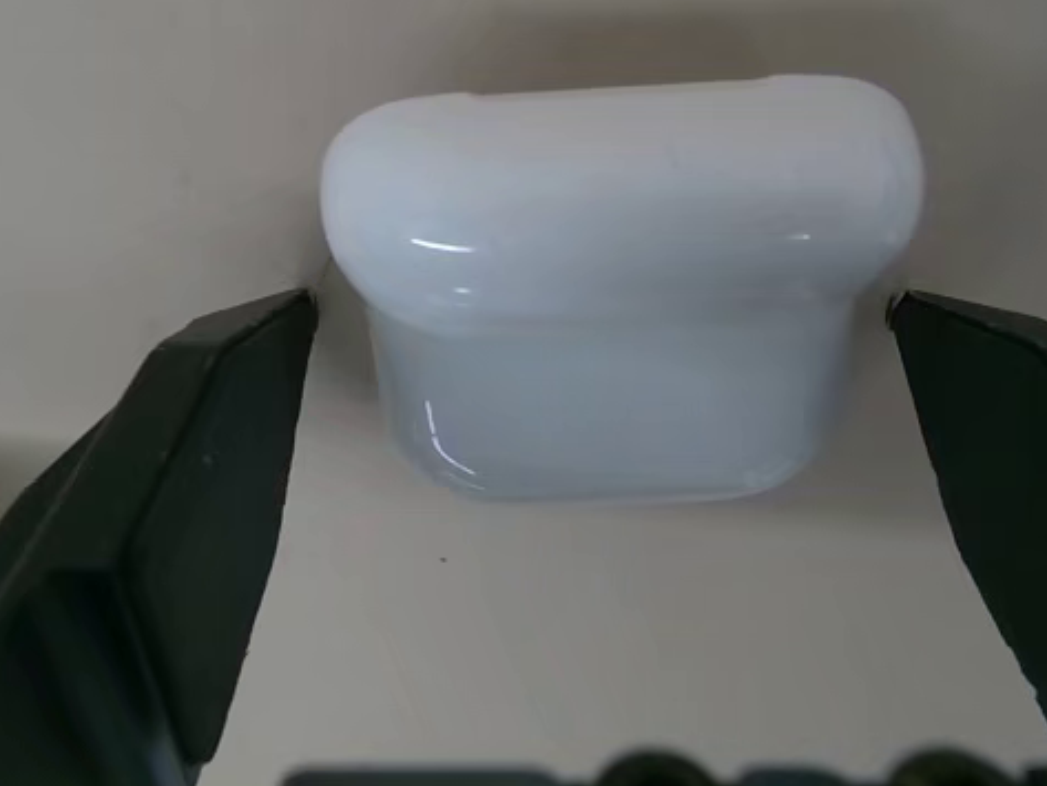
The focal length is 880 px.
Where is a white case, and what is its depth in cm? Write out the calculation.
Position in the image: (623, 284)
Endpoints: (367, 308), (876, 280)
Span in pixels = √((876 − 367)² + (308 − 280)²) = 510 px
Real span ≈ 4.3 cm
Depth = focal length × real span ÷ span in pixels = 880 × 4.3 ÷ 510 = 7.4 cm
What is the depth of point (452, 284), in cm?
7.0
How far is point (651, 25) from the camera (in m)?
0.08
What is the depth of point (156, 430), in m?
0.07
